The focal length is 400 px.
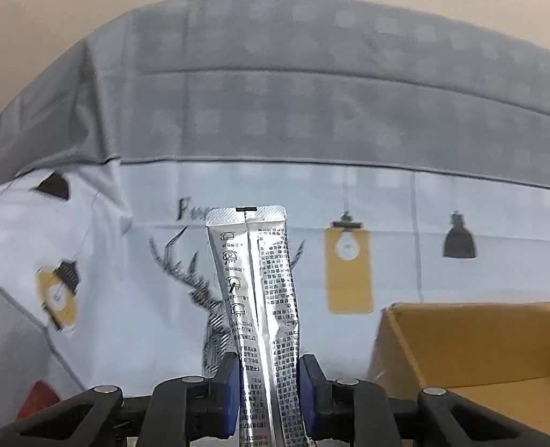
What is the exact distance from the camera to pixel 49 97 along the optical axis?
1.681ft

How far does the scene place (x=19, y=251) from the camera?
32.2 centimetres

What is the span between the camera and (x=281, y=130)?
1.761ft

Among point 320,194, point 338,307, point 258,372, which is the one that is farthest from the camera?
point 320,194

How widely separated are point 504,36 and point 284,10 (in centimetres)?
37.5

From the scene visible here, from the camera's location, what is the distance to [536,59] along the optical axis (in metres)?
0.550

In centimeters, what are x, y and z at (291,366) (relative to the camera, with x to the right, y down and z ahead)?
(0.6, 5.5, 14.7)

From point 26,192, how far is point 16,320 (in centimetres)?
22.0

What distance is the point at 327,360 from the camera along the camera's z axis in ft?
1.436

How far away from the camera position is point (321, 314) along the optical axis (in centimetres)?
48.1

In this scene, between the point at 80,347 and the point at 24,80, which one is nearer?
the point at 80,347

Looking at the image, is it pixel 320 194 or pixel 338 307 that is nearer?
pixel 338 307

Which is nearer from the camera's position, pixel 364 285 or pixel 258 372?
pixel 258 372

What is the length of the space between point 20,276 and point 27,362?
0.078 m

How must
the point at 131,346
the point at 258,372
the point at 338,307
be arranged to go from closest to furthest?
1. the point at 258,372
2. the point at 131,346
3. the point at 338,307

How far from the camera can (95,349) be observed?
0.389 meters

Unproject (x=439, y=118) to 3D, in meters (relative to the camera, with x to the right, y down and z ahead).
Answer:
(0.244, -0.161, 0.549)

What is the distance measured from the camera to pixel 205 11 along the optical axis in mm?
520

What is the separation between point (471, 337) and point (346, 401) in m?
0.302

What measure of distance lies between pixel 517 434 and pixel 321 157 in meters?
0.494

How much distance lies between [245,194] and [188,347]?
20.9cm

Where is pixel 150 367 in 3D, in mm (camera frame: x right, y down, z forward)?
(-136, 154, 398)

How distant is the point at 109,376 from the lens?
0.377 meters
